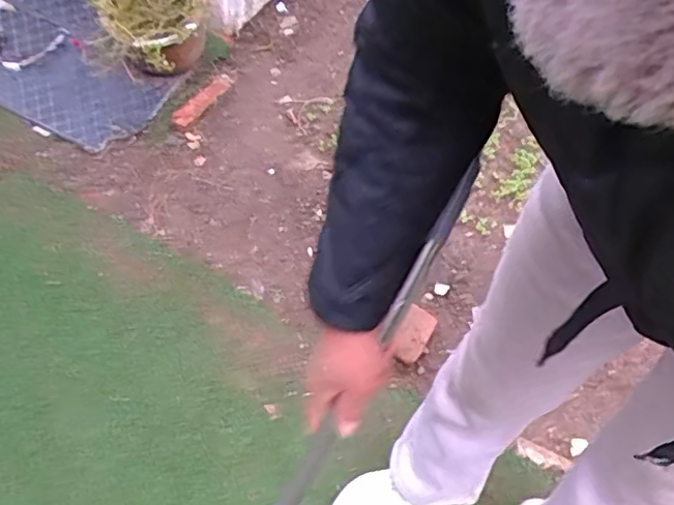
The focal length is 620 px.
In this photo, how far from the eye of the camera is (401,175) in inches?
18.50

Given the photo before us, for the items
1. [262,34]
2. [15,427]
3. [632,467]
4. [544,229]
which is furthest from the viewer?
[262,34]

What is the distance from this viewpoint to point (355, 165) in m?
0.481

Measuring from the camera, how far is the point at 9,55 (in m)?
1.857

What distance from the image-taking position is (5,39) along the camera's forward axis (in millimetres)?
1895

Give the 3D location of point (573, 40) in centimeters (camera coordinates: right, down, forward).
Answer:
(6.4, -5.8, 16.9)

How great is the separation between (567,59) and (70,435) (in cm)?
123.2

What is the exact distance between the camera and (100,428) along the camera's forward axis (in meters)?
1.199

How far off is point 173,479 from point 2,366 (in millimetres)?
427

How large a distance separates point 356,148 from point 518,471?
37.75 inches

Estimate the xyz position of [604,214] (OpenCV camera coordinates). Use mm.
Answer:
(125, -18, 291)

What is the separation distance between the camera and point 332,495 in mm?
1168

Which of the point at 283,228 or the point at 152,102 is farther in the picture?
the point at 152,102

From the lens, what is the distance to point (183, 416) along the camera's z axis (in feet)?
4.018

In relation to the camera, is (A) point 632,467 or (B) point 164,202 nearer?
(A) point 632,467

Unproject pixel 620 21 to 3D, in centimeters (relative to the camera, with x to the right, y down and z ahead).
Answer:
(7.0, -5.7, 15.4)

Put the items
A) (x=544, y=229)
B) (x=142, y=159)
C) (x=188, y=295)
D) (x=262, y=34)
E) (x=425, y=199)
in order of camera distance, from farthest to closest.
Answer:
1. (x=262, y=34)
2. (x=142, y=159)
3. (x=188, y=295)
4. (x=544, y=229)
5. (x=425, y=199)

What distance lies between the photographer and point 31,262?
1418 mm

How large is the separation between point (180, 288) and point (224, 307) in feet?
0.359

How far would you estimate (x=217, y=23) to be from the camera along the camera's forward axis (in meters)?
1.774

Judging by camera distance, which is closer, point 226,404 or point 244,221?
point 226,404

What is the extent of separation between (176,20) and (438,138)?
135.8 centimetres

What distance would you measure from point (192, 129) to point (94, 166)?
0.860 feet
